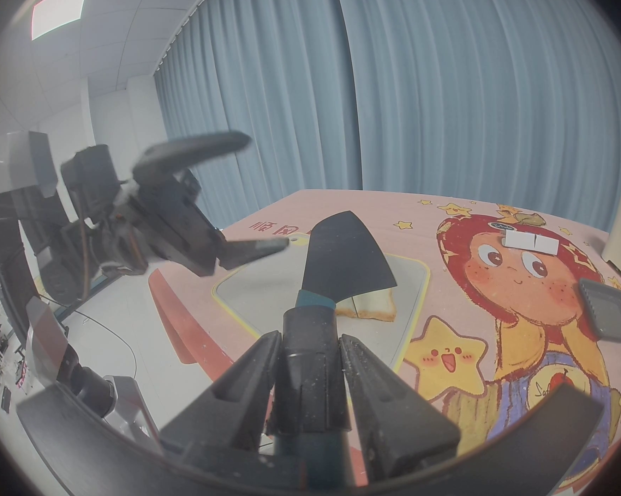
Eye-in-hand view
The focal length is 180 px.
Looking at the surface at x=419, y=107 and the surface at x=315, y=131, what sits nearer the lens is the surface at x=419, y=107.
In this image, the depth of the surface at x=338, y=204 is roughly 19.3 inches.
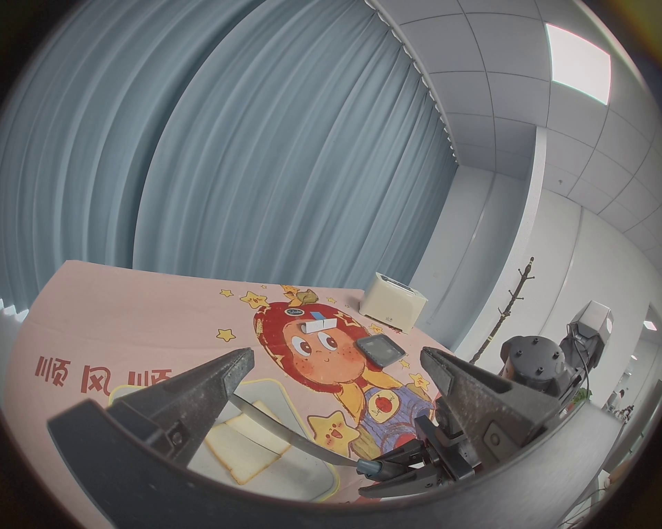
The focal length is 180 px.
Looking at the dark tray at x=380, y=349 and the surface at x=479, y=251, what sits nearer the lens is the dark tray at x=380, y=349.
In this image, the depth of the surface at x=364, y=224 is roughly 60.6 inches.
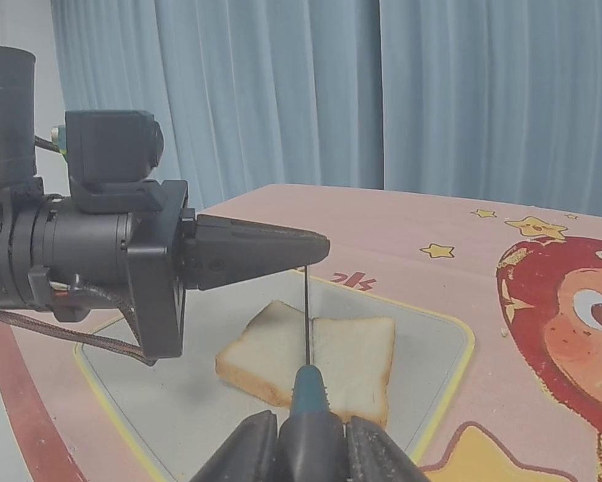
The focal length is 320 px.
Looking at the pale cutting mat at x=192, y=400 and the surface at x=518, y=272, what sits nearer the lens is the pale cutting mat at x=192, y=400.
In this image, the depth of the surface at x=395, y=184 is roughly 40.5 inches.
